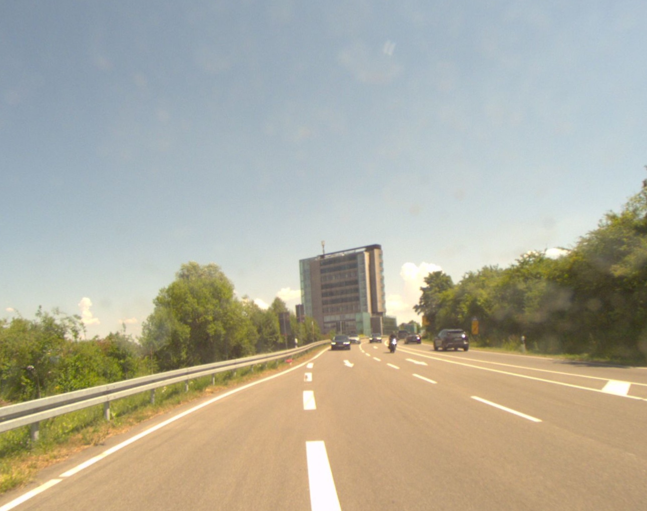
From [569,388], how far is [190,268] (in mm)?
39002

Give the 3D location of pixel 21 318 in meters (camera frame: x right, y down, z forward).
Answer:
(-13.74, 2.91, 20.30)

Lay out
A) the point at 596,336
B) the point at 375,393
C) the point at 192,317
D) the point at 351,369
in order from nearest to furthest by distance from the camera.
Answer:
1. the point at 375,393
2. the point at 351,369
3. the point at 596,336
4. the point at 192,317

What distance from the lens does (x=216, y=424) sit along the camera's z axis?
8275 mm

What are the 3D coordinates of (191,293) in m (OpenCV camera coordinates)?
(-12.32, 3.71, 42.38)

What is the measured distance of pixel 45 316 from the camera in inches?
825

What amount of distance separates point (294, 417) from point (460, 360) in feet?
55.9

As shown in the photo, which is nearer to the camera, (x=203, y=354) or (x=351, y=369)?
(x=351, y=369)

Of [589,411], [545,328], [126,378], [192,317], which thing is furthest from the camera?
[192,317]

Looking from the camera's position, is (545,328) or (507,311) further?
(507,311)

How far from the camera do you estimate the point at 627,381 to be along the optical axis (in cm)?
1296

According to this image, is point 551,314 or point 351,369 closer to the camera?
point 351,369

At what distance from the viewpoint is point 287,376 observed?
57.8ft

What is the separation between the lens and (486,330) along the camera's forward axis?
47.4m

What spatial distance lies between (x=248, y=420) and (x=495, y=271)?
51.0m

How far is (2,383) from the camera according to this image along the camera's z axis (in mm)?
18555

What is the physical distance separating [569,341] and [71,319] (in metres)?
28.4

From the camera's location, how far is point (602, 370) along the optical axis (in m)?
16.9

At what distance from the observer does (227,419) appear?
8676 millimetres

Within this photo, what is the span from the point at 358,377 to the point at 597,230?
17.8 metres

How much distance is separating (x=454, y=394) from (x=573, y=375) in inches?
247

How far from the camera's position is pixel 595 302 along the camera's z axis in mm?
26959

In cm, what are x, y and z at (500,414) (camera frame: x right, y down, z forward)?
(347, 311, 857)
